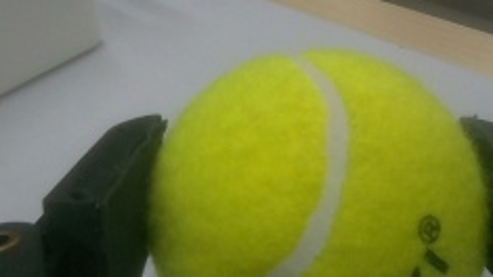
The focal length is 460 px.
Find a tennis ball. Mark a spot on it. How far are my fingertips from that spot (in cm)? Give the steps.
Where the fingertips would meet: at (301, 139), depth ≈ 11.2 cm
Tennis ball: at (319, 215), depth ≈ 5.9 cm
Forward = object depth - fingertip depth = 5.9 - 11.2 = -5.3 cm
Right of the fingertips ≈ -0.2 cm
Down from the fingertips ≈ 0.7 cm
Total distance = √(forward² + right² + down²) = √((-5.3)² + (-0.2)² + 0.7²) = 5.3 cm
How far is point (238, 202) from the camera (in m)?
0.062
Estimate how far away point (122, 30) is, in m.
0.393
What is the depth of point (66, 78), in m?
0.340
